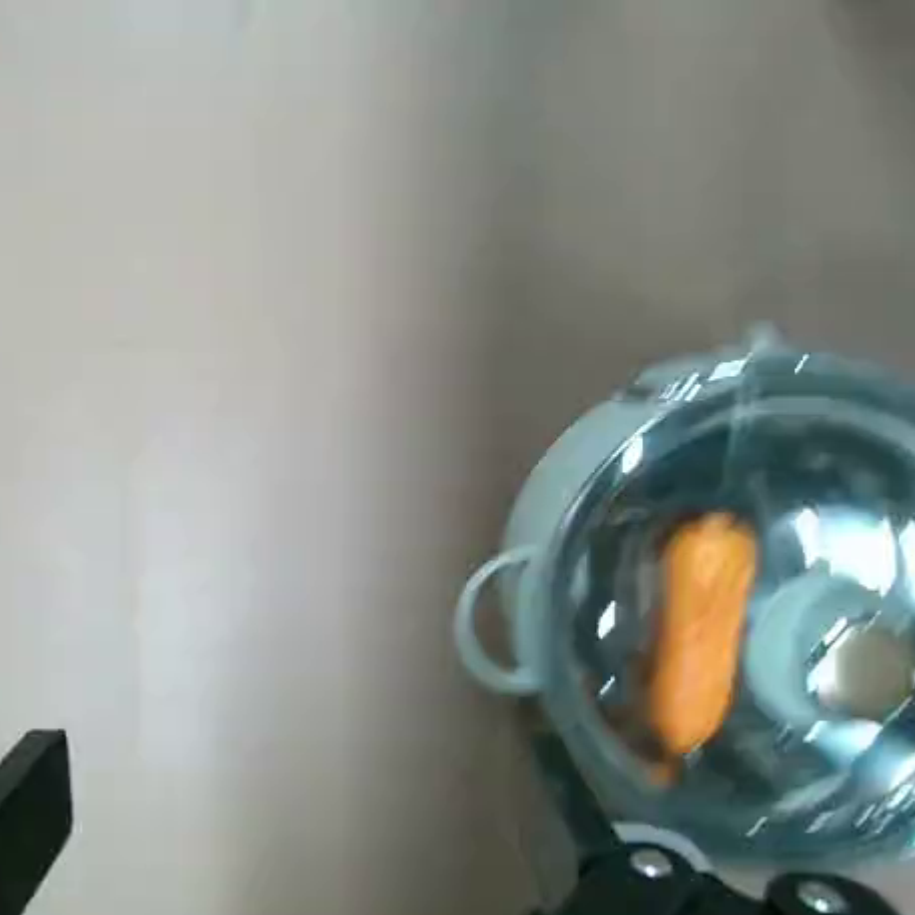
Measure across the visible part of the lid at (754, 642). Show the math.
Actual size: about 25.2 cm
Opposite edges: (754, 353), (754, 859)
Size in the image = 859 - 353 = 506 px
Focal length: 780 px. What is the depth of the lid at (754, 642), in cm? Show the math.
Depth = focal length * actual size / size in the image = 780 * 25.2 / 506 = 38.8 cm
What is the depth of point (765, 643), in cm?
42.5
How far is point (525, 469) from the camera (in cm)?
49.3
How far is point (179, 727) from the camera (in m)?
0.53
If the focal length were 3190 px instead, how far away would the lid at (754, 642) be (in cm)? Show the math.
Depth = focal length * actual size / size in the image = 3190 * 25.2 / 506 = 158.9 cm
